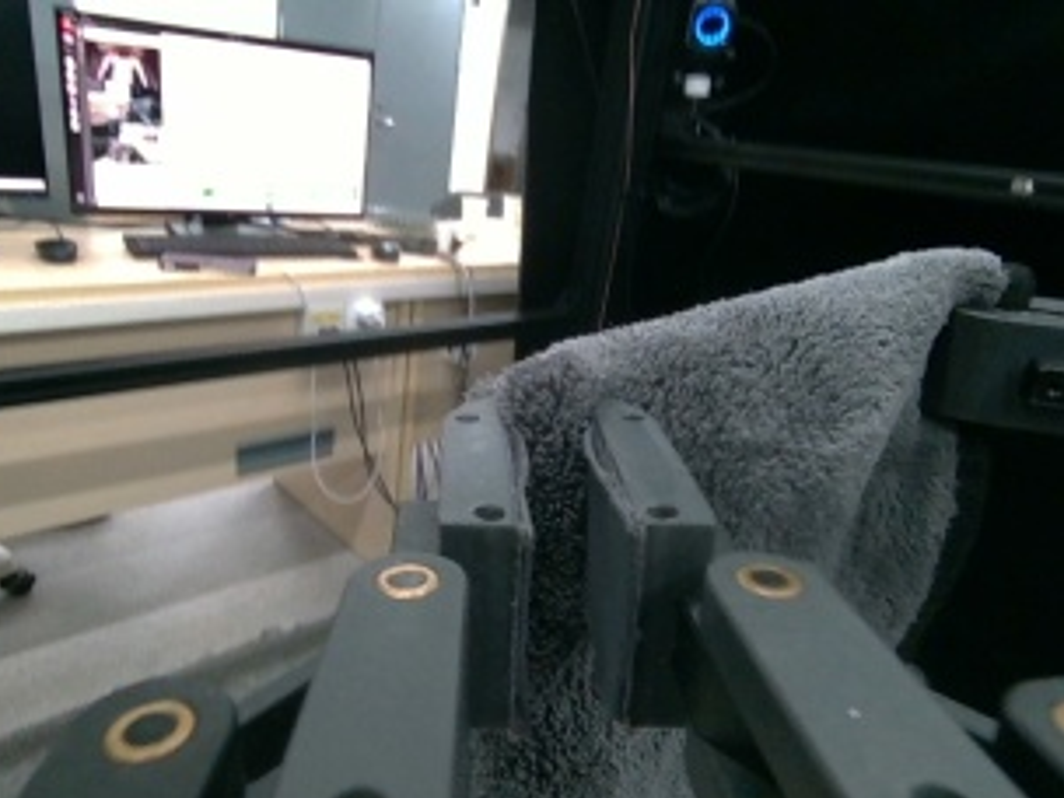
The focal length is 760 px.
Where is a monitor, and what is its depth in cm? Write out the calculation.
Location: (215, 120)
Edge pixels: (63, 109), (370, 125)
Size in the image = sqrt((370 - 63)^2 + (125 - 109)^2) = 307 px
Actual size: about 60.5 cm
Distance = focal length * actual size / size in the image = 760 * 60.5 / 307 = 149.8 cm
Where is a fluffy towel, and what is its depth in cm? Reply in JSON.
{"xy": [778, 376], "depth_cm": 14.5}
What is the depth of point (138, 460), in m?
1.33
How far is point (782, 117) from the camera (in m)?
1.25
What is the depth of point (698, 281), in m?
1.42
